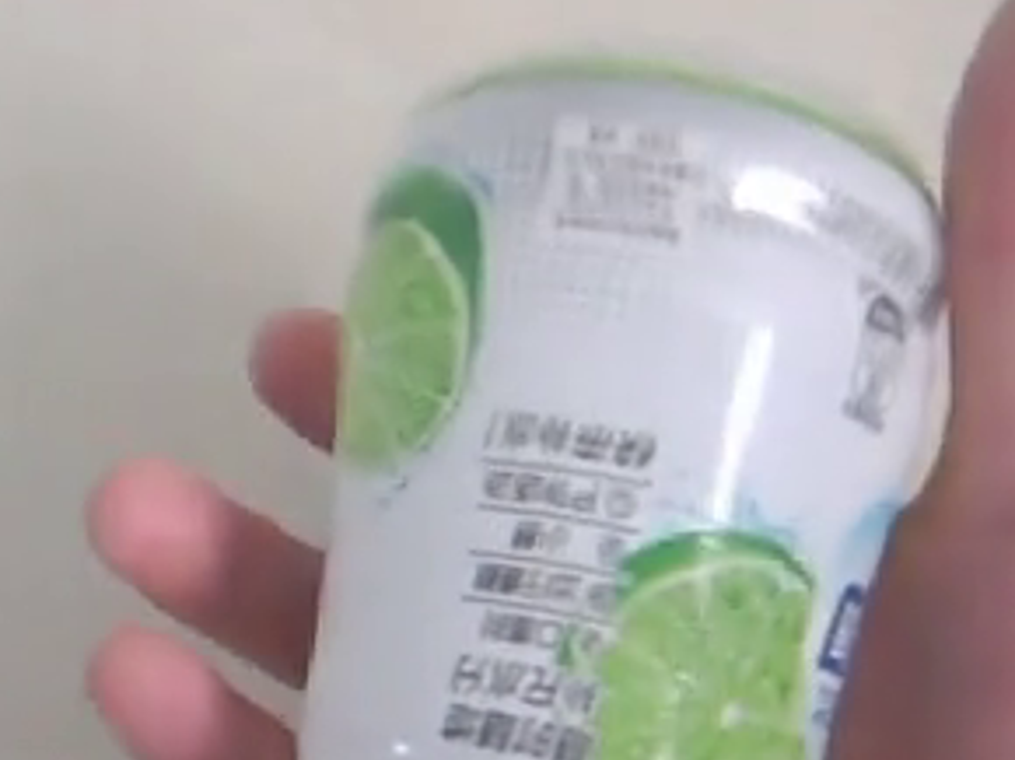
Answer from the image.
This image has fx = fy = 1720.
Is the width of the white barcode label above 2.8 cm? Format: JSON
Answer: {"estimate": false}
